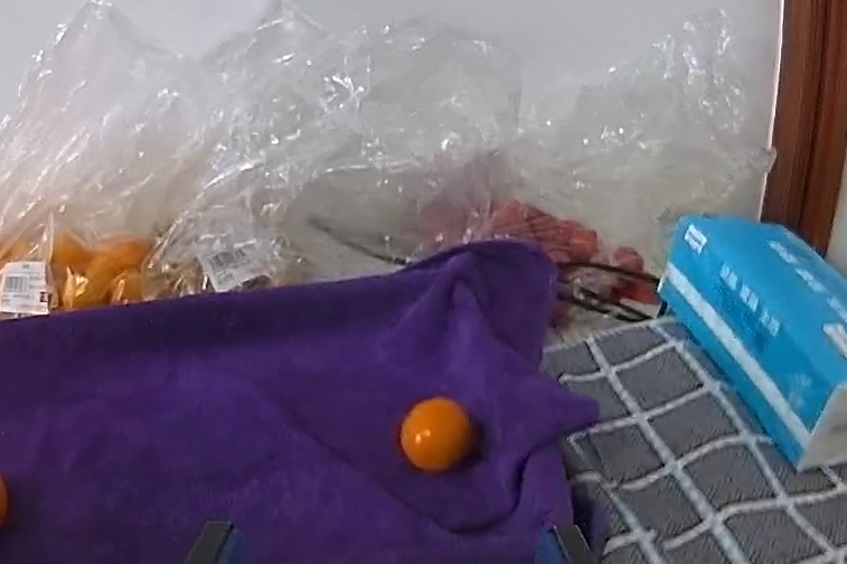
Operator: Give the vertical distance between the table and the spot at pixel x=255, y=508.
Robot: 0.000 m
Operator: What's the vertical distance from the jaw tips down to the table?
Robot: 0.115 m
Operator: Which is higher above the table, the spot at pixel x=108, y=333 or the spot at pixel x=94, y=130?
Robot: the spot at pixel x=94, y=130
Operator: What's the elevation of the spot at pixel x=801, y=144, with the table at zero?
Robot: 0.054 m
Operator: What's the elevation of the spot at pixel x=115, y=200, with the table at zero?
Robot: 0.069 m
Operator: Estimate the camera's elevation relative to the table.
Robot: 0.220 m
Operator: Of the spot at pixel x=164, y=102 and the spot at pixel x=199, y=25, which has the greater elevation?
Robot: the spot at pixel x=199, y=25
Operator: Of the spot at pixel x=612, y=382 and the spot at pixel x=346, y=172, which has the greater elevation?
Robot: the spot at pixel x=346, y=172
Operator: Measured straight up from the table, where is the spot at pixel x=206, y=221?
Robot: 0.063 m
